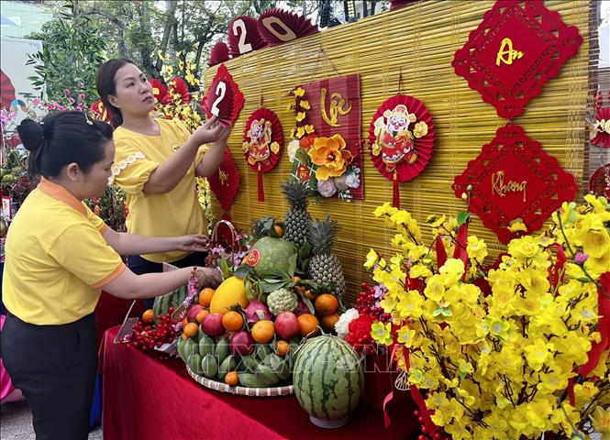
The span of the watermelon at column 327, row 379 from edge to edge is 0.2 m.
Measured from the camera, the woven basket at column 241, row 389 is 2.1 m away.
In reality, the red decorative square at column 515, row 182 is 0.4 m wide.
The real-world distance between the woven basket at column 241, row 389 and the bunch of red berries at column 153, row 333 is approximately 0.5 m.
